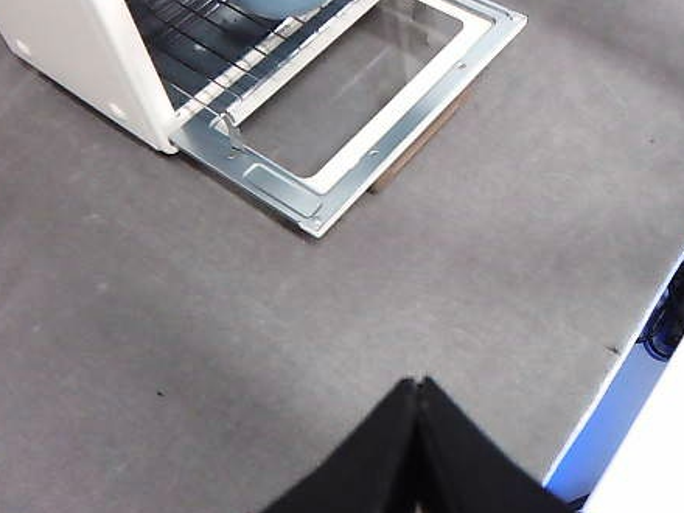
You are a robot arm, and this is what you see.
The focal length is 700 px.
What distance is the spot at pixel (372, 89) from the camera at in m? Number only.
0.657

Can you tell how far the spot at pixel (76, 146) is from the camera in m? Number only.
0.646

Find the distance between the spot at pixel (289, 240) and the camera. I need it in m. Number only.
0.578

